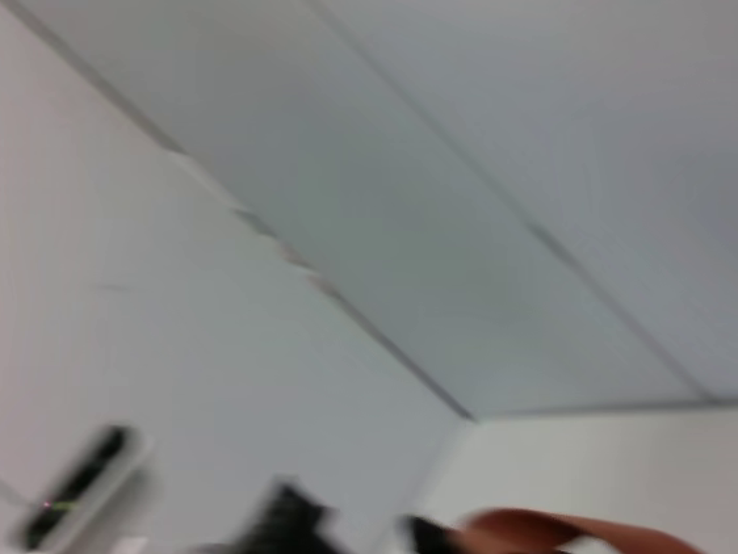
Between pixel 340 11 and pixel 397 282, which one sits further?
pixel 397 282

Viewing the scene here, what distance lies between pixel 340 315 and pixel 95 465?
640 millimetres

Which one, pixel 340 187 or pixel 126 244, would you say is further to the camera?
pixel 126 244

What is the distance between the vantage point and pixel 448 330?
89.3cm

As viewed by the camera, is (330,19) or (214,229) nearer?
(330,19)

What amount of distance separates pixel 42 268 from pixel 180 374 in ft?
0.631

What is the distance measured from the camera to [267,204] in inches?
37.31

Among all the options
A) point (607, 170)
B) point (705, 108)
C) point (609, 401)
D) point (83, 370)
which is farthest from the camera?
point (83, 370)

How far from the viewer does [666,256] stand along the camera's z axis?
576 mm

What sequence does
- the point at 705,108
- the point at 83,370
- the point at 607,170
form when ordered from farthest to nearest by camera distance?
the point at 83,370 → the point at 607,170 → the point at 705,108

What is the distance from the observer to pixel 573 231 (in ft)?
2.052

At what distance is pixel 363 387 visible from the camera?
40.08 inches

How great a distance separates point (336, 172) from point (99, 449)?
460mm

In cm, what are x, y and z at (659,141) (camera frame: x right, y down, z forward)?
(18.3, -8.6, 50.0)

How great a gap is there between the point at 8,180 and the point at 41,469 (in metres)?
0.320

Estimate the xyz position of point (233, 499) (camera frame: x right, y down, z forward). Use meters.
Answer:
(-0.159, 0.261, 0.939)

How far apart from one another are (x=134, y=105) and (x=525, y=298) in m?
0.531

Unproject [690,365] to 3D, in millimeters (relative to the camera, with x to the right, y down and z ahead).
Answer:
(265, 73, 654)

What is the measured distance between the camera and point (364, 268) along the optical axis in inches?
35.87

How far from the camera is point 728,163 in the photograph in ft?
1.569

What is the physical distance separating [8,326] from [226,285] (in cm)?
24.0

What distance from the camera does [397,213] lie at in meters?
0.784

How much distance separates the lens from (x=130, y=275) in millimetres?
937
